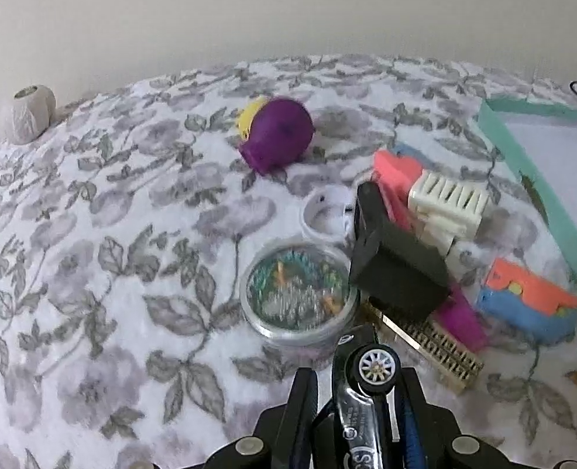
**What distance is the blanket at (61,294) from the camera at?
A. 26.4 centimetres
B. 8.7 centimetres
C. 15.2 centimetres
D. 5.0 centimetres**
A.

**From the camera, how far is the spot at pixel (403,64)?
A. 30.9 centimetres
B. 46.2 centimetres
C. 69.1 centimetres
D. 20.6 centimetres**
B.

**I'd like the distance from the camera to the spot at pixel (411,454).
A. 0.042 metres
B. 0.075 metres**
B.

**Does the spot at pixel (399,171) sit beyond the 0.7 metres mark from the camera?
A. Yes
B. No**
B.

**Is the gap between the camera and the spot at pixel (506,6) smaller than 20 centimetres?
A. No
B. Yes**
A.

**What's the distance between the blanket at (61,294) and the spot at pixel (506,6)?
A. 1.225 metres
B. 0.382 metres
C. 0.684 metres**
C.

